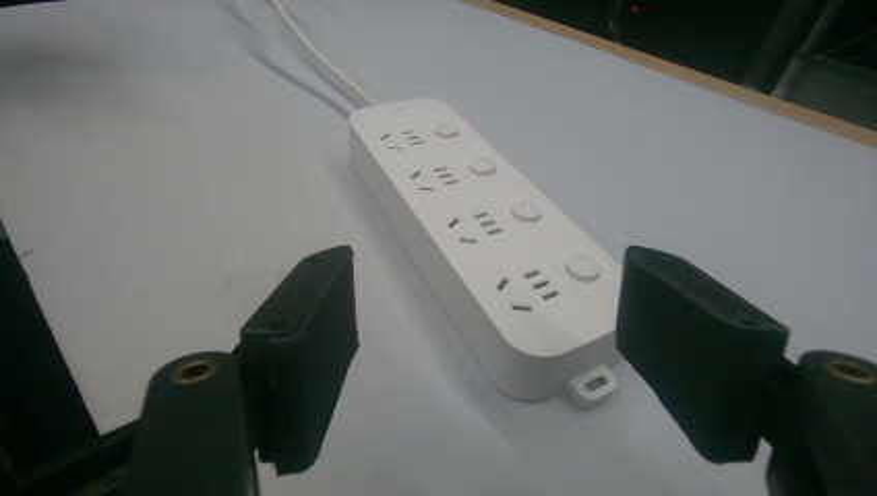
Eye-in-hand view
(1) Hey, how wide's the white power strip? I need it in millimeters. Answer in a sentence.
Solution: It's about 71 millimetres across.
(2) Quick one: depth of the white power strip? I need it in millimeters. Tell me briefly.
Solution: 179 millimetres.
